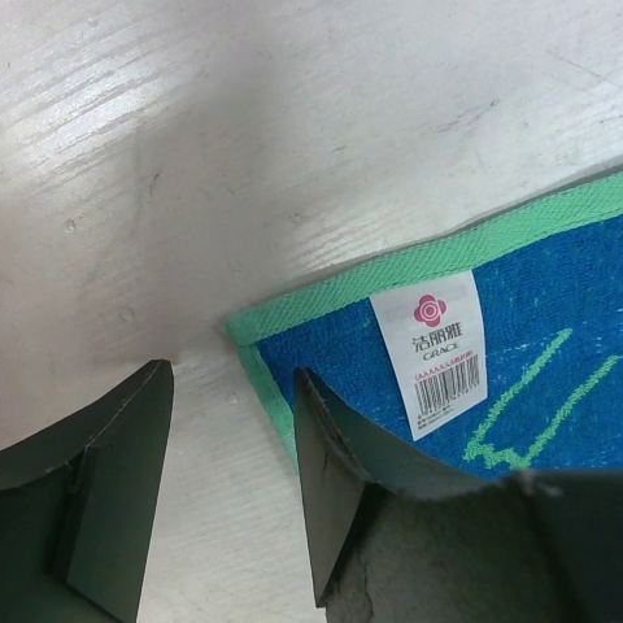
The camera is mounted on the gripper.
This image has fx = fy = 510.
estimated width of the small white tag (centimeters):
3.0
